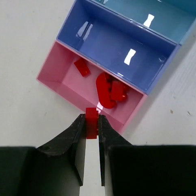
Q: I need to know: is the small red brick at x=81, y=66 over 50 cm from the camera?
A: Nope
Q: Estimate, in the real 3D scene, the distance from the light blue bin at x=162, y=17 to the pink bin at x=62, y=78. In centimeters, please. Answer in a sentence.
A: They're about 21.1 cm apart.
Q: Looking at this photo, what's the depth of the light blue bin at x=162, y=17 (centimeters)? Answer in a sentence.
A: Its depth is about 26.8 cm.
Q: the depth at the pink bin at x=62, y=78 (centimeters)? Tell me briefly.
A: Looks like 32.3 cm.
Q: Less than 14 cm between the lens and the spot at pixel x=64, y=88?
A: Nope
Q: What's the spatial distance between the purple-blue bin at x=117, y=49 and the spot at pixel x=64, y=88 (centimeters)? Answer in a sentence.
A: The distance is about 12.3 cm.
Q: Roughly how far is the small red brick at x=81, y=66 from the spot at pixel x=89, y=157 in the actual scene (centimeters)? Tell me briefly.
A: About 18.1 cm apart.
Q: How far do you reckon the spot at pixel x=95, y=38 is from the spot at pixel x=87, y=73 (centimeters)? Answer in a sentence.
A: I'd say 6.8 cm.
